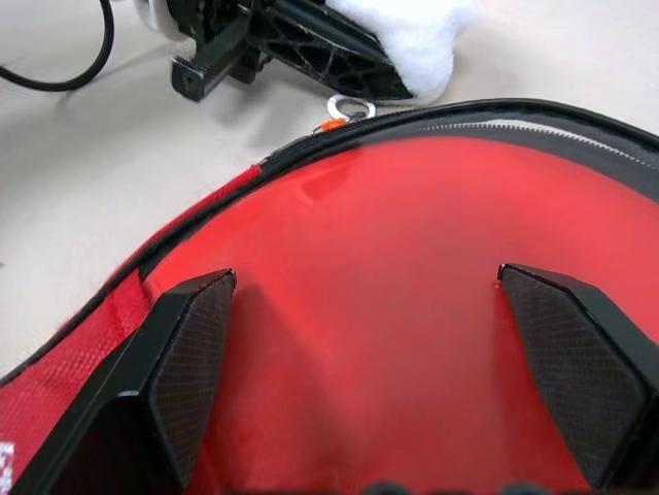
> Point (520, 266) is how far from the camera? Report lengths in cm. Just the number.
9.7
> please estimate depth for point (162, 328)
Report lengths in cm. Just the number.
6.9
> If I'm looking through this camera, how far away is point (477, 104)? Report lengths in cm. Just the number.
15.5
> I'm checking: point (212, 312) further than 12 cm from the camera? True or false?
false
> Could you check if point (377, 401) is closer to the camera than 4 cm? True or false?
false
